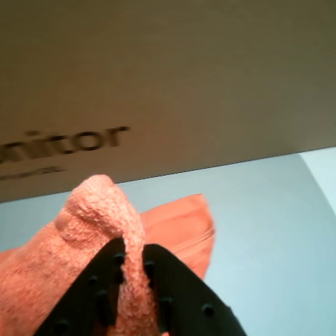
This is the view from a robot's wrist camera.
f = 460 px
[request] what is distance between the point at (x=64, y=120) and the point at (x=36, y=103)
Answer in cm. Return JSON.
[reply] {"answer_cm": 1.5}
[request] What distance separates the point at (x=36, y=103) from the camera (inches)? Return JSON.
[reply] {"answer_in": 5.9}
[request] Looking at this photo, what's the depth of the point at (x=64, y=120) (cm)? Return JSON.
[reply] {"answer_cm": 16.2}
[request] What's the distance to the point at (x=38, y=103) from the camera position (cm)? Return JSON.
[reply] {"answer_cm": 14.9}
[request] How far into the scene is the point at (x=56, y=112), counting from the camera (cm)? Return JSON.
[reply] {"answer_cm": 15.6}
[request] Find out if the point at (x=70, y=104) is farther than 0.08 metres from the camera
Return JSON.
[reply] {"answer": true}
